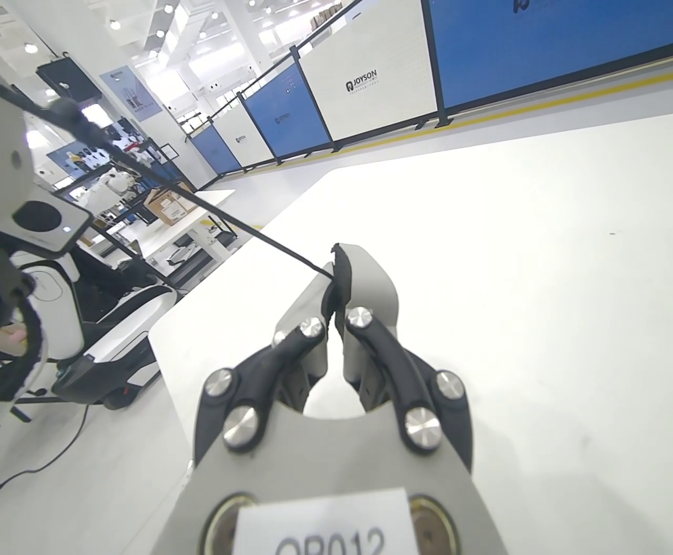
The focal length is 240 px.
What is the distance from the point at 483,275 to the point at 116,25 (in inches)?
209.63

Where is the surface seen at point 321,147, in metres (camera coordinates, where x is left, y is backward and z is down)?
(0.378, -2.661, -1.283)

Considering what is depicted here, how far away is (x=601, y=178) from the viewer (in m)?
0.255

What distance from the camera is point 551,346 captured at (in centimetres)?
17.3

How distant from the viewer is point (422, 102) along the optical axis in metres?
1.777

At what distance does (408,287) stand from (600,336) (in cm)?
15.1

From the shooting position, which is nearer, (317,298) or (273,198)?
(317,298)

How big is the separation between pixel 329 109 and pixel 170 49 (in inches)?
141.24

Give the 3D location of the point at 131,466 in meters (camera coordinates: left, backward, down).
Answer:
(0.996, -1.040, 0.924)

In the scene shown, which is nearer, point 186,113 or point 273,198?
point 273,198

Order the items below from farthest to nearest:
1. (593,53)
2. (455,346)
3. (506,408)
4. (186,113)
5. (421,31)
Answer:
1. (186,113)
2. (421,31)
3. (593,53)
4. (455,346)
5. (506,408)

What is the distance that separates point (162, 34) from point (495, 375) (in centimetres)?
579.4

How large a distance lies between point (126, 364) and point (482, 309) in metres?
1.601

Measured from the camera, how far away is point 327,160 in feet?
8.308

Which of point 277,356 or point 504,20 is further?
point 504,20

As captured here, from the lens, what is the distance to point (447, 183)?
0.372 meters

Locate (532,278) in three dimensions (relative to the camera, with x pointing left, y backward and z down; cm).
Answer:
(-16.2, -21.3, 1.7)

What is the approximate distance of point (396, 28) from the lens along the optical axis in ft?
5.001

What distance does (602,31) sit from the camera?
1.116m

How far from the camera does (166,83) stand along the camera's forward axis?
3791 mm

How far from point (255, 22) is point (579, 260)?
5.829 meters

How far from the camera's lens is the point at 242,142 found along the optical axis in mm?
3269

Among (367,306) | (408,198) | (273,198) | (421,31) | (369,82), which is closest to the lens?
(367,306)
